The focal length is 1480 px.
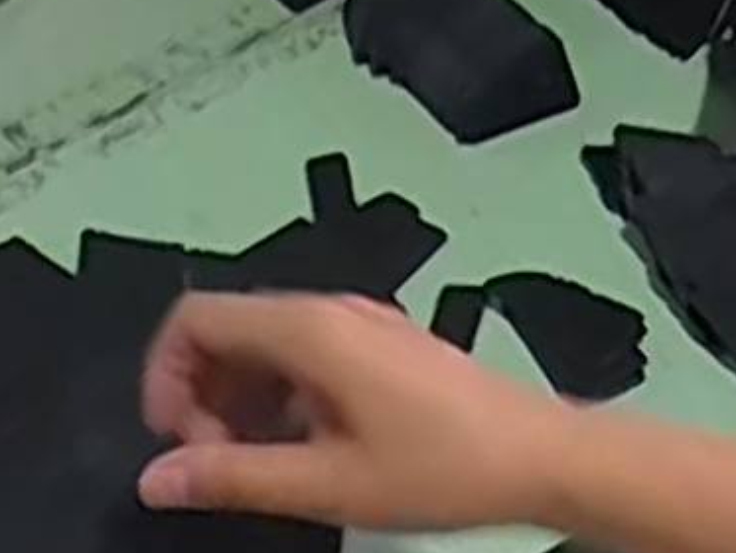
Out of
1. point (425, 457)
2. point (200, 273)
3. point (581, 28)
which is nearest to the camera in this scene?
point (425, 457)

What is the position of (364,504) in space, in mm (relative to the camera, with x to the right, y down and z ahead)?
(-1, 67, 436)

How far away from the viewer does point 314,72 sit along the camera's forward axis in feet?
2.50

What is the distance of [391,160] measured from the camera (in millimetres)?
716

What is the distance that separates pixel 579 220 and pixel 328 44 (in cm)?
17.2

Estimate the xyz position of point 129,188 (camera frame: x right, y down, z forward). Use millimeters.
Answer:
(-113, -42, 703)

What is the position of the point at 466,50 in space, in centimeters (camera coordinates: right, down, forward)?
(4.9, -11.2, 73.0)

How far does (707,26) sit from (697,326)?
0.614 ft

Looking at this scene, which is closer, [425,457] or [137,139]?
[425,457]

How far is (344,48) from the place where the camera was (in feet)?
2.52

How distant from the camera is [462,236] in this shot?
685 millimetres

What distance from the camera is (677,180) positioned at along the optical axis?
26.62 inches

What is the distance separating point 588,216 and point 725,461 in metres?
0.29

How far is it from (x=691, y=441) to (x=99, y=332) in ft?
1.00

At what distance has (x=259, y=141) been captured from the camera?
2.375 feet

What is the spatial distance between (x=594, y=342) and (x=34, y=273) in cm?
25.1

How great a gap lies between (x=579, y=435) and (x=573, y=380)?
21.4 cm

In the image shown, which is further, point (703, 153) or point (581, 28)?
point (581, 28)

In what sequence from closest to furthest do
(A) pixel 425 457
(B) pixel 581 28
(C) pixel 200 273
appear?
(A) pixel 425 457
(C) pixel 200 273
(B) pixel 581 28

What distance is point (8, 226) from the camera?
0.69 meters

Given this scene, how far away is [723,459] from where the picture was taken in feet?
1.37

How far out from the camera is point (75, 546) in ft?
1.87
